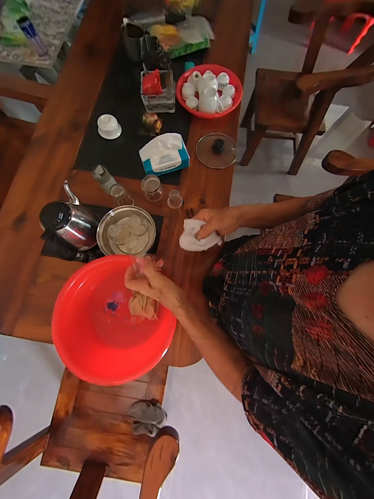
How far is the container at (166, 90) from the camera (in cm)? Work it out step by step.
Opposite edges: (157, 69), (157, 113)
Real size ≈ 16.7 cm
Size in pixels = 113 - 69 = 44 px
Focal length ≈ 170 px
Distance from the camera = focal length · real size / size in pixels = 170 · 16.7 / 44 = 64.5 cm
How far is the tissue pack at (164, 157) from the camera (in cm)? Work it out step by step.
Opposite edges: (141, 162), (186, 147)
Real size ≈ 15.7 cm
Size in pixels = √((186 - 141)² + (162 - 147)²) = 47 px
Distance from the camera = focal length · real size / size in pixels = 170 · 15.7 / 47 = 56.8 cm
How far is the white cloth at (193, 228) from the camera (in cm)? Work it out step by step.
Opposite edges: (179, 240), (222, 240)
Real size ≈ 9.1 cm
Size in pixels = 222 - 179 = 43 px
Distance from the camera = focal length · real size / size in pixels = 170 · 9.1 / 43 = 36.0 cm
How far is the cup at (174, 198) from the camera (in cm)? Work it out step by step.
Opposite edges: (175, 189), (175, 209)
Real size ≈ 6.7 cm
Size in pixels = 209 - 189 = 20 px
Distance from the camera = focal length · real size / size in pixels = 170 · 6.7 / 20 = 57.0 cm
